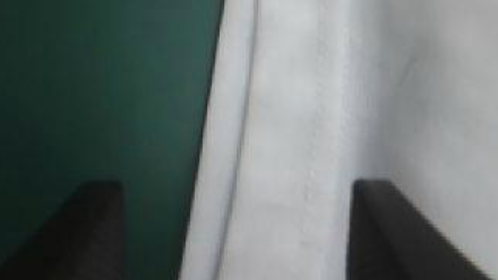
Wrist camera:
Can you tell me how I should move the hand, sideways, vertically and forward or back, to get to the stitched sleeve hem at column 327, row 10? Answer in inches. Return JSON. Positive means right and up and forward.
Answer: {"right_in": 0.8, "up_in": 0.5, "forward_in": 2.8}
